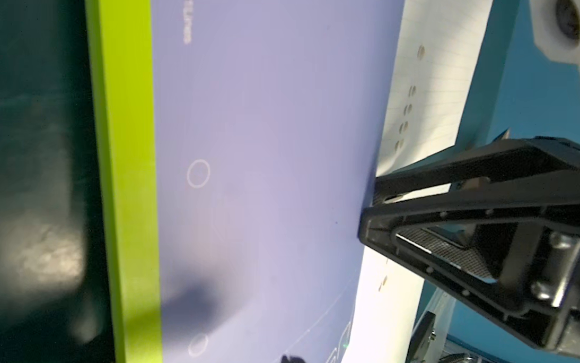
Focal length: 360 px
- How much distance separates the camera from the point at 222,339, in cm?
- 12.4cm
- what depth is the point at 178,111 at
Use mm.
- 75mm
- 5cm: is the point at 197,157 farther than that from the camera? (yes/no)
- yes
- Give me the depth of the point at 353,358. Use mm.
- 276mm
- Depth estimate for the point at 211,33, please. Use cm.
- 7.4cm
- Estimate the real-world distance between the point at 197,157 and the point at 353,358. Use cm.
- 23.5cm
